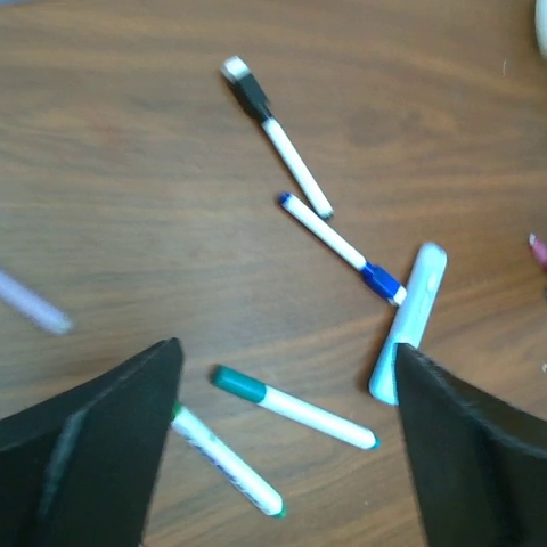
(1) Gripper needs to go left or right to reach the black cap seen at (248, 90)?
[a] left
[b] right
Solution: [a]
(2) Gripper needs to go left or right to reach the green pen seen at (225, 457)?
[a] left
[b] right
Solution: [a]
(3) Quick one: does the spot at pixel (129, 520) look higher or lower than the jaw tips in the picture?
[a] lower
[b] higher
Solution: [a]
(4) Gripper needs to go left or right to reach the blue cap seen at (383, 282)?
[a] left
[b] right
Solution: [b]
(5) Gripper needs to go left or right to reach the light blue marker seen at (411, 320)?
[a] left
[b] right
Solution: [b]
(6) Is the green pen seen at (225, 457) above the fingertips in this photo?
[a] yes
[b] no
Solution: [b]
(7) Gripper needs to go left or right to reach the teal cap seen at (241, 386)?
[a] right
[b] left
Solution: [b]
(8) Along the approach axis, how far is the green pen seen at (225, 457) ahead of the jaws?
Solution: 1.0 centimeters
